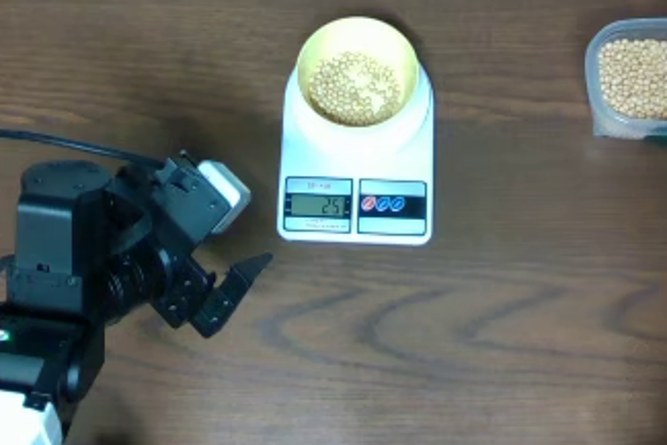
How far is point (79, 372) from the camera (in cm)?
56.6
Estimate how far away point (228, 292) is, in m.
0.712
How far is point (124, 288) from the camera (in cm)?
65.7
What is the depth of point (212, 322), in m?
0.724
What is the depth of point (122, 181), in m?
0.737
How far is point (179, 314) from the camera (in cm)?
71.2
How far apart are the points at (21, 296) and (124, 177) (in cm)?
15.7
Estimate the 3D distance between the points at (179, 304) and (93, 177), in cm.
14.5
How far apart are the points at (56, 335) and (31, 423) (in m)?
0.059
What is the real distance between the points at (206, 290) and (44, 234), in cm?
14.9
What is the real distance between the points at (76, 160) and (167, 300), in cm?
14.4
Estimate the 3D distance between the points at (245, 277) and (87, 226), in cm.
14.4
